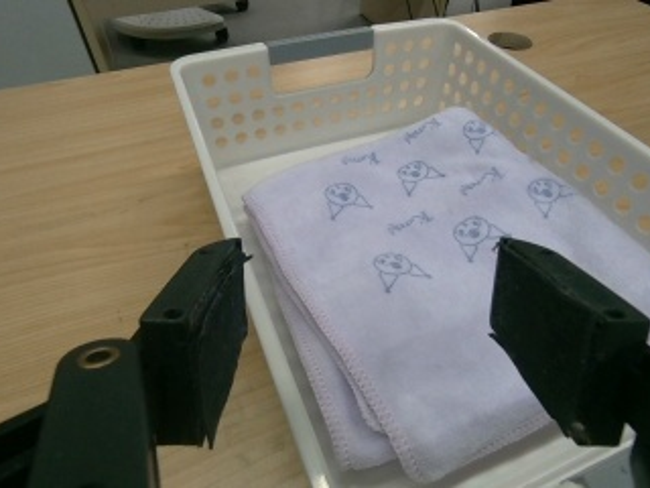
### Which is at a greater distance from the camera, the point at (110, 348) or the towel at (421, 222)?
towel at (421, 222)

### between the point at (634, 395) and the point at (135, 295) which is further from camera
point at (135, 295)

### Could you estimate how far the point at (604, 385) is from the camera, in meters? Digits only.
0.072

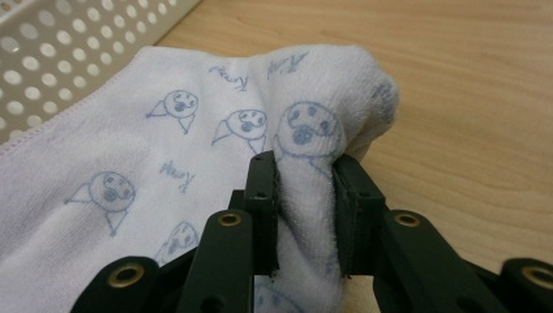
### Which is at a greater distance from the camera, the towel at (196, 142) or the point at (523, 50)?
point at (523, 50)

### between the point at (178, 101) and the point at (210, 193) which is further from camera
point at (178, 101)

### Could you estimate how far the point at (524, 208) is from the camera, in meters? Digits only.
0.131

